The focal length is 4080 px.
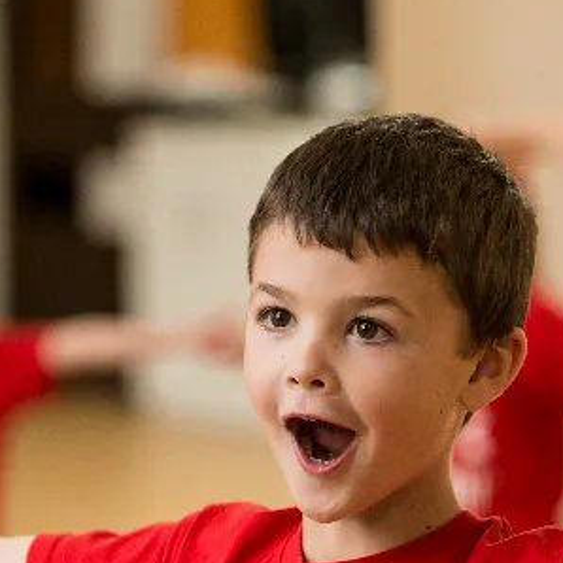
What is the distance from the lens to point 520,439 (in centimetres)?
434

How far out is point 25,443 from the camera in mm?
9309

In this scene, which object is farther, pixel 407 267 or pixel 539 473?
pixel 539 473

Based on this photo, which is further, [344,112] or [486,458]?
[344,112]

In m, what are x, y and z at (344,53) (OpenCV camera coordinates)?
(0.16, -0.58, 10.37)

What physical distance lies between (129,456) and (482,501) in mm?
4698

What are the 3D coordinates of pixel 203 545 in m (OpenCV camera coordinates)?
(-0.04, 0.14, 2.16)

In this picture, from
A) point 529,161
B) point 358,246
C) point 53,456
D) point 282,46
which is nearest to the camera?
point 358,246

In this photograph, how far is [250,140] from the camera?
9.87 meters

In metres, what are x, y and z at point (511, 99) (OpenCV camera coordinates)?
(0.38, -0.30, 6.70)

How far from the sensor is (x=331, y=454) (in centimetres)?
194

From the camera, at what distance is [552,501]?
173 inches

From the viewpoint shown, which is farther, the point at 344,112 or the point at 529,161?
the point at 344,112

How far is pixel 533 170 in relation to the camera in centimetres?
655

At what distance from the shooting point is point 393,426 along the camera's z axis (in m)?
1.92

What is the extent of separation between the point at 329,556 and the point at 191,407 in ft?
26.9

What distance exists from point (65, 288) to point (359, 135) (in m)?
9.37

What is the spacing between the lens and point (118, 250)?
441 inches

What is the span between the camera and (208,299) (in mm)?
10168

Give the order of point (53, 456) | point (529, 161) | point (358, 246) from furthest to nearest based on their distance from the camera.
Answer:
point (53, 456) → point (529, 161) → point (358, 246)

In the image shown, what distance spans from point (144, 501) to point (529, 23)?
5.06 ft

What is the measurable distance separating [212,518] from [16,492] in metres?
5.81

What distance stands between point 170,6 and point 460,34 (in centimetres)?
445
